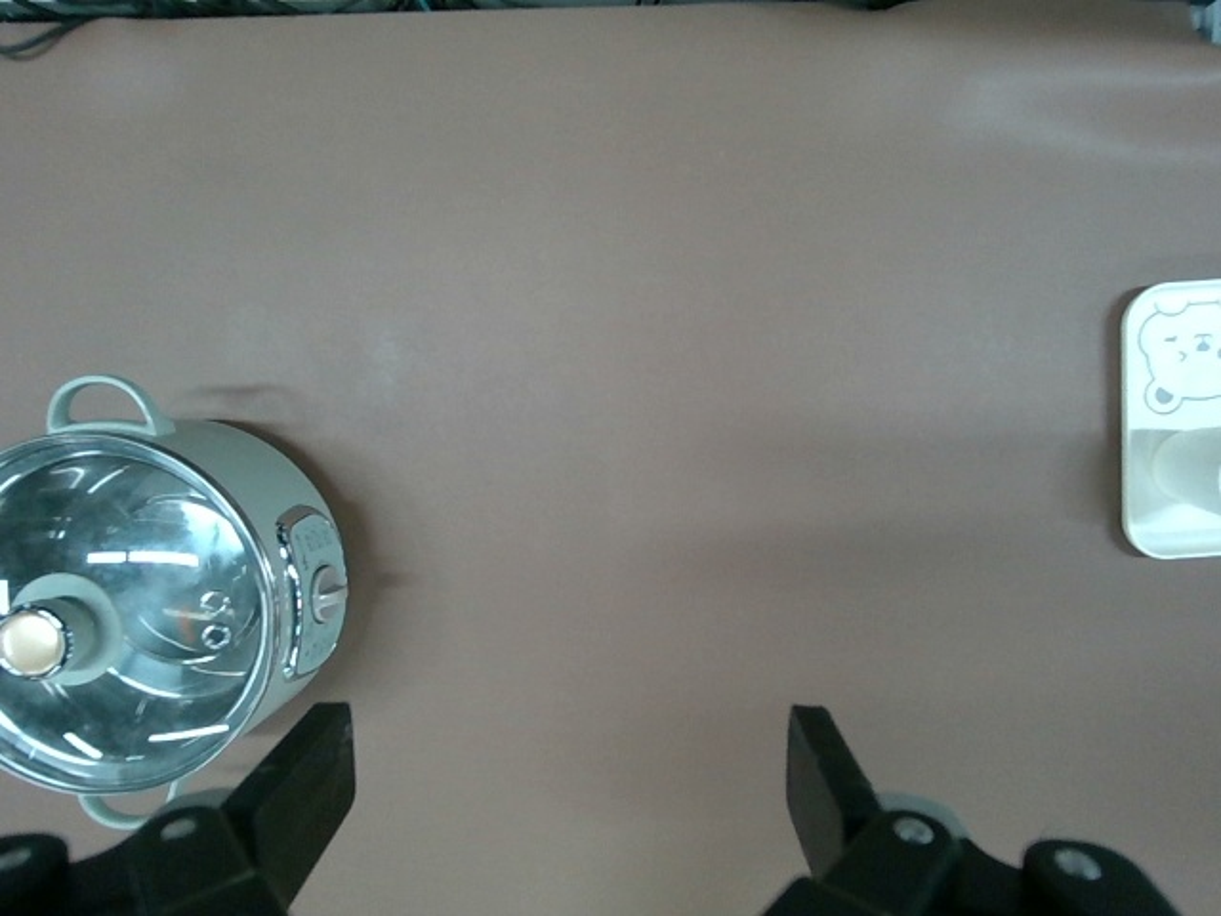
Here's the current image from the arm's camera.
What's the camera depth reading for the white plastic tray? ~23.1 inches
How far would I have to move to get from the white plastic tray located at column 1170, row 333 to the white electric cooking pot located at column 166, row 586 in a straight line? ~31.7 inches
